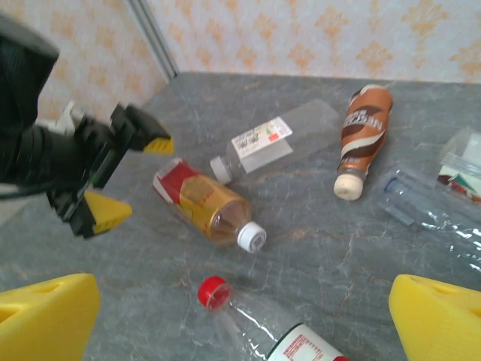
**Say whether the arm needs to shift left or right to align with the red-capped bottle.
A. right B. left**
B

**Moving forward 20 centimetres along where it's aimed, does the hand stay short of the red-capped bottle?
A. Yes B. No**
B

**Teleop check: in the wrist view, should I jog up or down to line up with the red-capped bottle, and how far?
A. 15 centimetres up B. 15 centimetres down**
B

